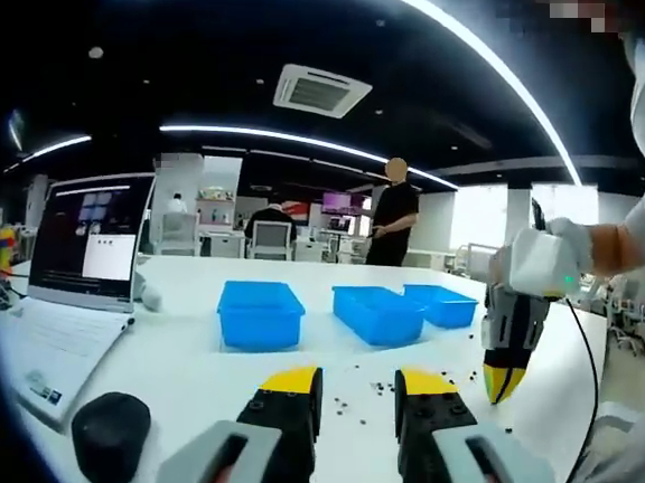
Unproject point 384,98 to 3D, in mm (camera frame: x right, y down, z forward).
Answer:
(679, -1733, 2393)

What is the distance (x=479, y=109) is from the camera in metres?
2.032

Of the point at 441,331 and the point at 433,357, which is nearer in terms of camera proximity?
the point at 433,357

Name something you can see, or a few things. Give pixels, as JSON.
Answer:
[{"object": "laptop", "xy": [83, 242]}, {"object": "standing person", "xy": [393, 225]}]

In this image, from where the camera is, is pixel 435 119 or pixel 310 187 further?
pixel 310 187

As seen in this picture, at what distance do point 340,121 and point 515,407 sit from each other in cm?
357.9

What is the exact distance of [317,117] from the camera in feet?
10.146

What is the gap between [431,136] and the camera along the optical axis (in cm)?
311.8

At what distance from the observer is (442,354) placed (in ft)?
0.961

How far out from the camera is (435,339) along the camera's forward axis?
353 mm

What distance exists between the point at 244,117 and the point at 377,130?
2025 millimetres

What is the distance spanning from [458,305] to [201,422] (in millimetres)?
473

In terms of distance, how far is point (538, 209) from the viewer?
6.65 inches

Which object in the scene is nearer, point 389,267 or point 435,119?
point 389,267

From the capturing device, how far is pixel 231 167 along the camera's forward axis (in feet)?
12.570

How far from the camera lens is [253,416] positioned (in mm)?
63

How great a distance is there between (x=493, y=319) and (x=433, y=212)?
5.351m

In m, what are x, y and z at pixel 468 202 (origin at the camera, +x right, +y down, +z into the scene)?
(3.209, -0.936, 4.500)
